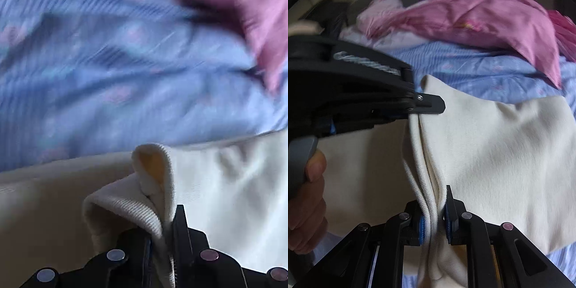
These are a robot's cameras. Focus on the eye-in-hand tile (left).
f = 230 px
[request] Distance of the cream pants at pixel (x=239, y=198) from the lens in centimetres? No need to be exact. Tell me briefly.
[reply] The camera is 20 cm from the cream pants at pixel (x=239, y=198).
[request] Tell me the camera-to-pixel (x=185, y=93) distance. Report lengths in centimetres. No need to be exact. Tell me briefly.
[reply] Estimated at 22 cm.
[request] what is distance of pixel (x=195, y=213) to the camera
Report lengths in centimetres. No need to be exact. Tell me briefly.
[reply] The depth is 17 cm.
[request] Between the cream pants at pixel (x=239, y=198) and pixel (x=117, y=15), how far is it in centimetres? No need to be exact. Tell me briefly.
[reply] About 20 cm apart.
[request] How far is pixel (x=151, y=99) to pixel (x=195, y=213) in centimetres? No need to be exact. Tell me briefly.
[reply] Estimated: 11 cm.
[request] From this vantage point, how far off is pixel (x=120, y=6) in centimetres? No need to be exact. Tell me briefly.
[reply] It's 18 cm away.
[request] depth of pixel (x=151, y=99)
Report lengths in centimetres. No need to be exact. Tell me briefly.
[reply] Pixel (x=151, y=99) sits about 20 cm away.
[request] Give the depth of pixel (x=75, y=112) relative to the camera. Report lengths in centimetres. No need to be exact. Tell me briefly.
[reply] It's about 16 cm away.
